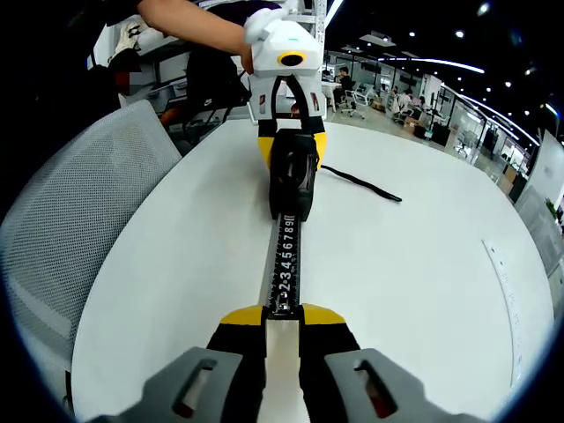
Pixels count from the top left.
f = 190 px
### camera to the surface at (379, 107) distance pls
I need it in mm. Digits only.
4322

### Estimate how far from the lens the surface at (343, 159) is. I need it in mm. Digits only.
325

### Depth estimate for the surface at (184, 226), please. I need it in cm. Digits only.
19.8

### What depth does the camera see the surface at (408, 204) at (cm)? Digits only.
24.0

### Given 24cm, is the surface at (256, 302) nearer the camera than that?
Yep

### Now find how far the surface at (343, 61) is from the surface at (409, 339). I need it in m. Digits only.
6.159

